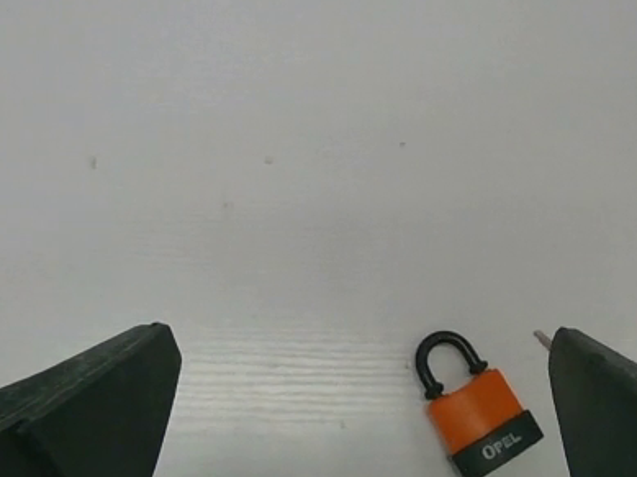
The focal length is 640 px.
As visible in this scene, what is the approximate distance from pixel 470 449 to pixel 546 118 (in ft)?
0.655

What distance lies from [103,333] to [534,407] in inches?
8.80

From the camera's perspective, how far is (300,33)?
0.383m

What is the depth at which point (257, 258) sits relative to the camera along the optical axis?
1.122ft

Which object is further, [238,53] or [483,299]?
[238,53]

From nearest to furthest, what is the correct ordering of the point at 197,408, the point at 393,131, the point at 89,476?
the point at 89,476
the point at 197,408
the point at 393,131

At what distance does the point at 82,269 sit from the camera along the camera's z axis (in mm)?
336

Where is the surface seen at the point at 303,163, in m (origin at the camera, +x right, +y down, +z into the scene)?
(-0.007, -0.041, 0.359)

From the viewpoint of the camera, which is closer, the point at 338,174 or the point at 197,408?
the point at 197,408

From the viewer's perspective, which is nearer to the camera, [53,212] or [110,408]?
[110,408]

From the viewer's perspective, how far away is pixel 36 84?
0.365m

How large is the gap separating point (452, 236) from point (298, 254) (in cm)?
8.5

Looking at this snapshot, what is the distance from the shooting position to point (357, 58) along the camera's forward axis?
0.380m

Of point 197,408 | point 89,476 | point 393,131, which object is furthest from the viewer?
point 393,131

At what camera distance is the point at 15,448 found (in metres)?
0.089

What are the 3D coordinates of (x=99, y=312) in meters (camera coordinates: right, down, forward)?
(-0.109, 0.037, 0.330)

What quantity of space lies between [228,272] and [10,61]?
0.552ft

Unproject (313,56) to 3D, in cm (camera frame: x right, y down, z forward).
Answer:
(-0.2, -10.5, 37.9)

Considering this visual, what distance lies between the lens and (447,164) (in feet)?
1.192

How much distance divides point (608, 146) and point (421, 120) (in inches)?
4.50

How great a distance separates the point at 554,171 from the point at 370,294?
132 mm

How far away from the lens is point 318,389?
323 mm

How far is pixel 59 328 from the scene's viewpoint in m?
0.327
